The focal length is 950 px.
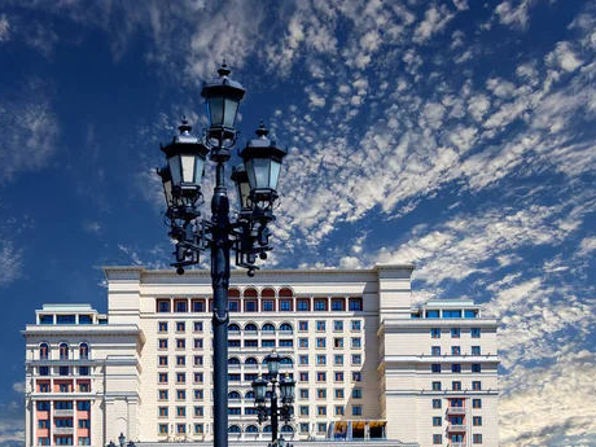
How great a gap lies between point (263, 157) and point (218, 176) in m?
0.81

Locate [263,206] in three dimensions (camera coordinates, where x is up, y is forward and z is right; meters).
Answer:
(0.28, 15.77, -0.57)

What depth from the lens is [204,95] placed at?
610 inches

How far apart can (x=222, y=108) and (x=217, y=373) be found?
14.1 ft

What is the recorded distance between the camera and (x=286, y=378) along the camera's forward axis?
100 feet

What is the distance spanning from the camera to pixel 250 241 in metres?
16.0

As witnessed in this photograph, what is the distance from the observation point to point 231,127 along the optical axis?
15.6 metres

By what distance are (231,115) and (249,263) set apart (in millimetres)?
2545

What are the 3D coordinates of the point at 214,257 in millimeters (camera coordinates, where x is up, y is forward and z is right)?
(-548, 15389, -1360)

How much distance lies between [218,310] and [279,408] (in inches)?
585

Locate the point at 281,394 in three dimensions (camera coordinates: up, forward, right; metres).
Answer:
(-5.53, 30.62, -0.52)

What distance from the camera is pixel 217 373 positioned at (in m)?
14.8

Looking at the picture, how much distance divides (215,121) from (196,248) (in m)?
2.11

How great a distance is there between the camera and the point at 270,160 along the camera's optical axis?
15486 mm

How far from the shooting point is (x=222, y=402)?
14.9 m

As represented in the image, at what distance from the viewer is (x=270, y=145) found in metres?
15.4

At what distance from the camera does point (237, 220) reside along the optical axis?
15764mm

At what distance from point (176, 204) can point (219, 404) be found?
10.8 ft
